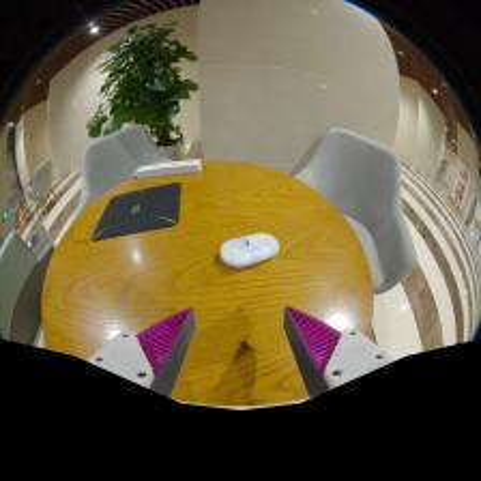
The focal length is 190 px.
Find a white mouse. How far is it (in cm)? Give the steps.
Pixel: (239, 252)
Edges: (221, 258), (276, 240)
Span in the image = √((276 - 221)² + (258 - 240)²) = 58 px
Physical span ≈ 10.3 cm
Distance from the camera = focal length × physical span / span in the image = 190 × 10.3 / 58 = 33.7 cm
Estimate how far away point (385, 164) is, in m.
0.72
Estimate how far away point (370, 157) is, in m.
0.76
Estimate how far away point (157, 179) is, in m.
0.56
